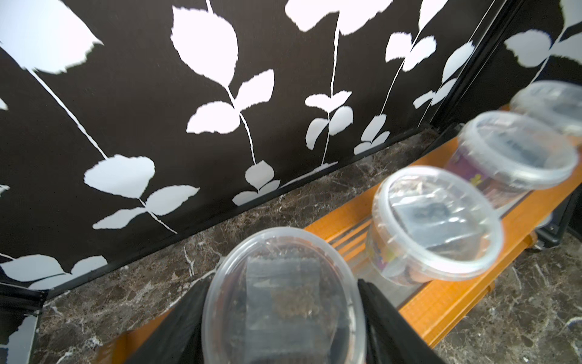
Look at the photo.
**Question:** Tell me which of the shelf at [440, 298] and pixel [223, 51] is more distant from the lens.
**Answer:** pixel [223, 51]

**Question:** Estimate the real-world distance between pixel [278, 153] and the shelf at [440, 298].
**Answer:** 38.6 centimetres

**Question:** Estimate the distance between the camera and pixel [278, 153].
**Answer:** 48.7 centimetres

